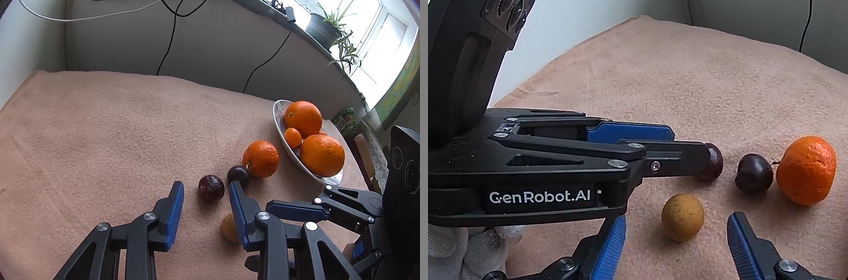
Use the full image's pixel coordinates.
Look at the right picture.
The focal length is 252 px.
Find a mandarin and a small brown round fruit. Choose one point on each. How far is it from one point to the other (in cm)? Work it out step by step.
Mandarin: pixel (806, 170), depth ≈ 12.1 cm
Small brown round fruit: pixel (683, 218), depth ≈ 13.4 cm
Gap across the image ≈ 7.1 cm
Depth gap = 13.4 - 12.1 = 1.3 cm
Distance = √(gap across the image² + depth gap²) = √(7.1² + 1.3²) = 7.2 cm
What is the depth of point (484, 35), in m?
0.063
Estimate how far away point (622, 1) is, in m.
0.376
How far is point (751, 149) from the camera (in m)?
0.173
